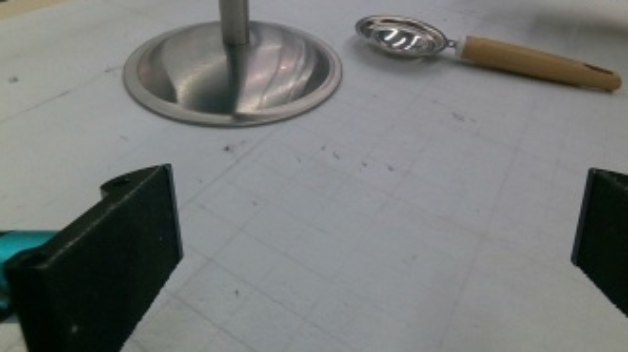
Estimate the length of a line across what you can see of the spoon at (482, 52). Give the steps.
Actual size ≈ 20.5 cm
Endpoints: (356, 27), (619, 79)
Size in pixels = sqrt((619 - 356)^2 + (79 - 27)^2) = 268 px
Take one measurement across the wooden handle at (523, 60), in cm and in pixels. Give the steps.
Actual size ≈ 12.0 cm
Endpoints: (464, 47), (619, 83)
Size in pixels = sqrt((619 - 464)^2 + (83 - 47)^2) = 159 px
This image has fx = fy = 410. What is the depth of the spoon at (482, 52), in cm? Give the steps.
Distance from the camera = focal length * actual size / size in pixels = 410 * 20.5 / 268 = 31.4 cm
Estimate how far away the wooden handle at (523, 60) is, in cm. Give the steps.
Distance from the camera = focal length * actual size / size in pixels = 410 * 12.0 / 159 = 30.9 cm
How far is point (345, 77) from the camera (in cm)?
29.6
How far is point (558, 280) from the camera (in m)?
0.178
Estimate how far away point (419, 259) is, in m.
0.180
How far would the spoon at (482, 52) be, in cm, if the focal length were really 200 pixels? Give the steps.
Distance from the camera = focal length * actual size / size in pixels = 200 * 20.5 / 268 = 15.3 cm
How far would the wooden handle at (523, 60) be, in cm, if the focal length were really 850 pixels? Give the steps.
Distance from the camera = focal length * actual size / size in pixels = 850 * 12.0 / 159 = 64.2 cm
